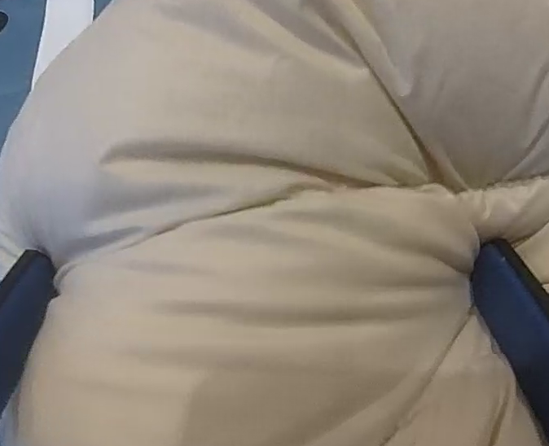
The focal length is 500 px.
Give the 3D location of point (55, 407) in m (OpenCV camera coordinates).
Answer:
(-0.037, 0.034, 0.077)

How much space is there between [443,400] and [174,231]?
0.191 feet

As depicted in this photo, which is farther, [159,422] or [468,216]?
[468,216]

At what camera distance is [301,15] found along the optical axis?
0.082 meters

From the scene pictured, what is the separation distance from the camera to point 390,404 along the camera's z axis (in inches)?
3.35

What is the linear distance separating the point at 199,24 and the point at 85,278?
5.2 cm

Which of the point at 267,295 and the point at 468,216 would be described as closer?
the point at 267,295

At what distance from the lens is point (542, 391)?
80mm

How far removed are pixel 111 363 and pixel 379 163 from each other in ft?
0.193

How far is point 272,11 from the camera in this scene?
83 mm

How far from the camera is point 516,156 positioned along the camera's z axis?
9.9cm

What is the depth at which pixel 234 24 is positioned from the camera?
8.3 centimetres

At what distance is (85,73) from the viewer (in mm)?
90

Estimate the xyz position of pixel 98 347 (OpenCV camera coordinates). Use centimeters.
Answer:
(-2.9, 2.2, 8.0)

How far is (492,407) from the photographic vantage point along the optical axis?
0.279 feet

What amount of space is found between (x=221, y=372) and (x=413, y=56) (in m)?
0.064

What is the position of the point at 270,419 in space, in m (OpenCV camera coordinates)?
(-0.001, 0.032, 0.076)

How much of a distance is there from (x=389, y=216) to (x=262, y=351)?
32 mm

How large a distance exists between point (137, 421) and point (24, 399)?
0.026 metres

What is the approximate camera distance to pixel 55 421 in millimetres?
76

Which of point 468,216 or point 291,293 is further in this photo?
point 468,216
